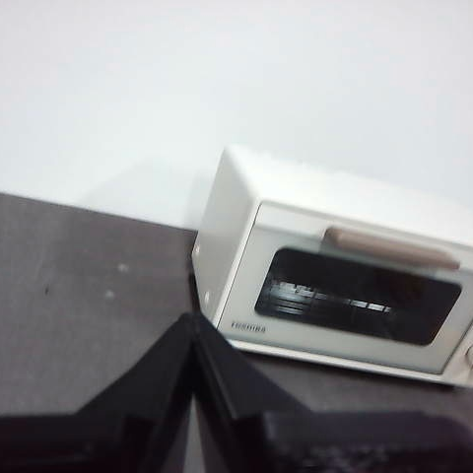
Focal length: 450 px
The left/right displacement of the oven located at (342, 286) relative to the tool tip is one hundred sixty-two millimetres to the right.
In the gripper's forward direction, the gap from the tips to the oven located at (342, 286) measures three hundred thirty millimetres.
